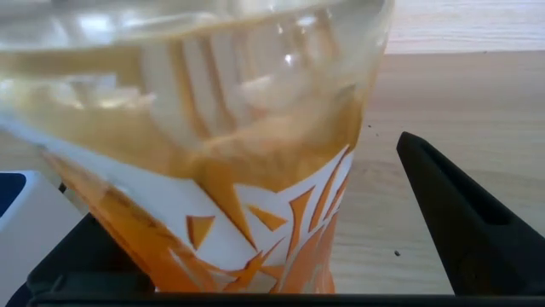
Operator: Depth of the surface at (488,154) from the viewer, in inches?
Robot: 8.6 in
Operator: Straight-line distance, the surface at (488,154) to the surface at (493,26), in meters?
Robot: 0.223 m
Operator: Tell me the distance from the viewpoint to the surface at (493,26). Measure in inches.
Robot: 13.4 in
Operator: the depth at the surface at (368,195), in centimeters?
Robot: 19.5 cm
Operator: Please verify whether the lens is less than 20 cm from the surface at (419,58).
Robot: no
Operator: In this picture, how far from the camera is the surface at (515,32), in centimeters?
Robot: 34.2 cm
